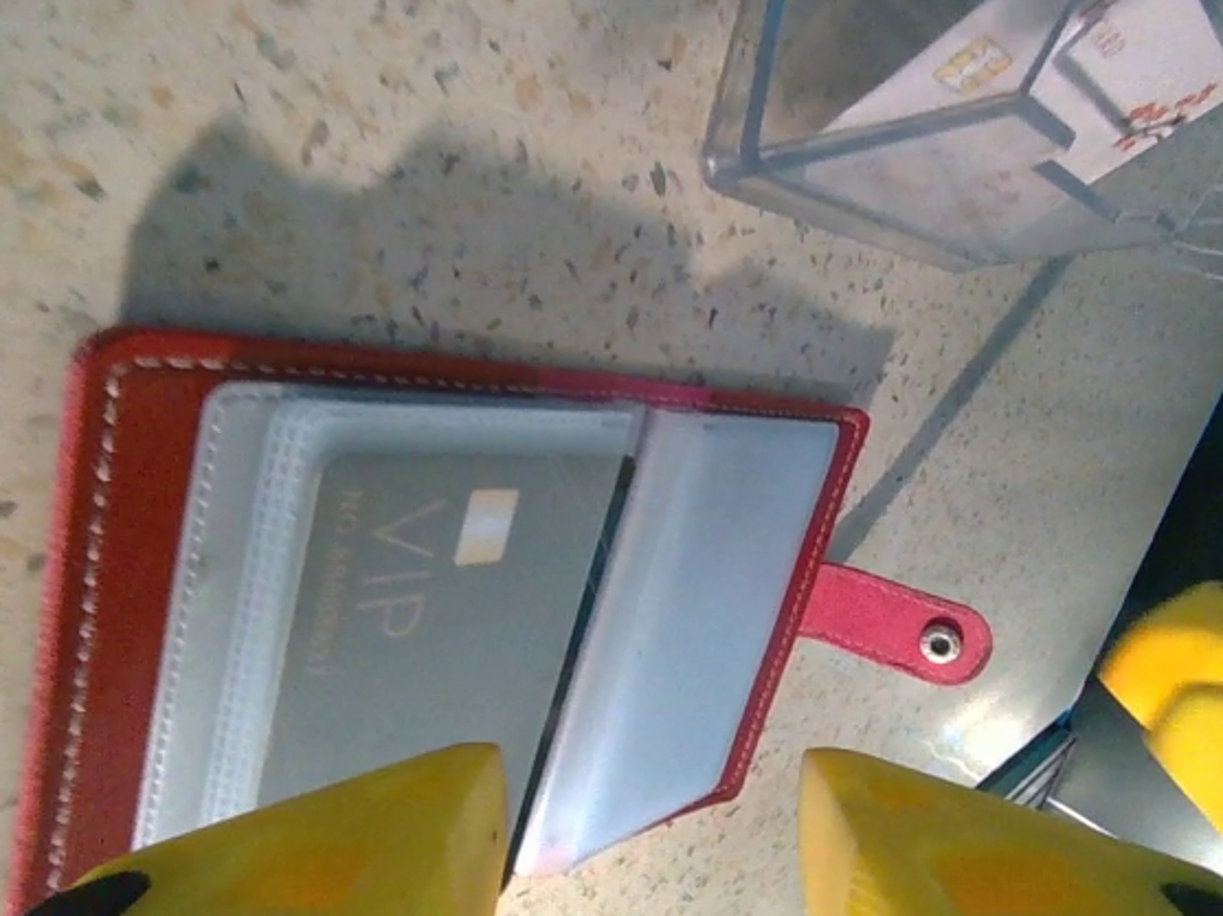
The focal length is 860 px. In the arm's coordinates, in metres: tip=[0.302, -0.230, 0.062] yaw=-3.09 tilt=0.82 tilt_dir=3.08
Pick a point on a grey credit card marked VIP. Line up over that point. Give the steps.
Grey credit card marked VIP: pixel (431, 611)
Where the gripper would land: (435, 620)
Gap right in the image ~ -0.001 m
Gap up in the image ~ 0.002 m
Image right, in the arm's axes = (cos(yaw), sin(yaw)) = (cos(-3.09), sin(-3.09)) = (-0.999, -0.052)
Image up, in the arm's axes = (-sin(yaw), cos(yaw)) = (0.052, -0.999)
Move = gap right * image right + gap up * image up = -0.001 * (-0.999, -0.052) + 0.002 * (0.052, -0.999) = (0.001, -0.002) m
Target = tip + move = (0.302, -0.230) + (0.001, -0.002) = (0.303, -0.232) m
Distance to move = sqrt(0.001**2 + (-0.002)**2) = 0.002 m
Lined up before moving (within 0.02 m)? 0.002 < 0.02, so yes
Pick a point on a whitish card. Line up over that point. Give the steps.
Whitish card: pixel (1134, 51)
Where the gripper would land: (435, 620)
Gap right in the image ~ 0.122 m
Gap up in the image ~ 0.064 m
Image right, in the arm's axes = (cos(yaw), sin(yaw)) = (cos(-3.09), sin(-3.09)) = (-0.999, -0.052)
Image up, in the arm's axes = (-sin(yaw), cos(yaw)) = (0.052, -0.999)
Move = gap right * image right + gap up * image up = 0.122 * (-0.999, -0.052) + 0.064 * (0.052, -0.999) = (-0.119, -0.070) m
Target = tip + move = (0.302, -0.230) + (-0.119, -0.070) = (0.183, -0.300) m
Distance to move = sqrt((-0.119)**2 + (-0.070)**2) = 0.138 m
Lined up before moving (within 0.02 m)? 0.138 >= 0.02, so no
